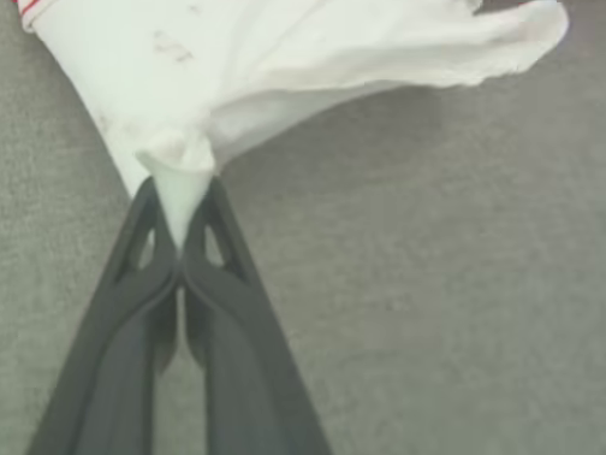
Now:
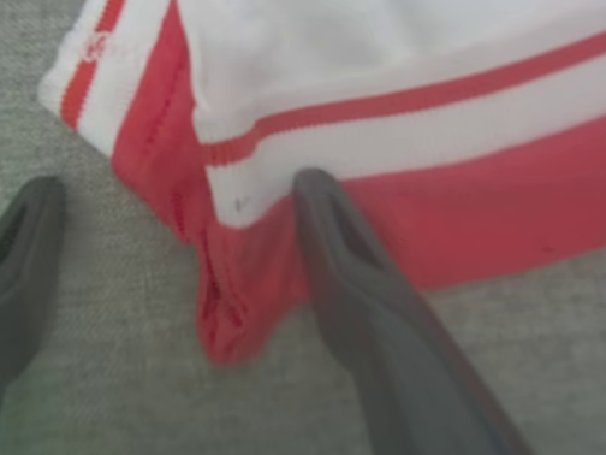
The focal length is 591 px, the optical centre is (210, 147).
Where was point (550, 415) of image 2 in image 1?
[389, 341]
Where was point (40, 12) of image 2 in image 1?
[67, 150]
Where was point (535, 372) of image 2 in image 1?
[376, 318]
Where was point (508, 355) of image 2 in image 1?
[359, 310]
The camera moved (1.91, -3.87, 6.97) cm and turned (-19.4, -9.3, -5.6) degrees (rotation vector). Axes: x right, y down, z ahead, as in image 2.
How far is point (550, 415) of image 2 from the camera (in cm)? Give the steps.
Match in image 1: (389, 341)
Lens distortion: too large to triangulate
Estimated depth: about 9.2 cm
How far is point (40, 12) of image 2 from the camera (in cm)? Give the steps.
Match in image 1: (67, 150)
Lens distortion: small
Corrected for the turn = (67, 150) rotated by (19.4, 9.3, 5.6) degrees = (171, -65)
Disparity in x = 171 - 40 = 131 px
Pixels from centre = 171 - 210 = -39 px
Depth = (focal length * move right - pixels from centre * move ahead) / disparity = (591 * 1.91 - (-39) * 6.97) / 131 = (1128.81 - (-271.83)) / 131 = 1400.64 / 131 = 10.7 cm
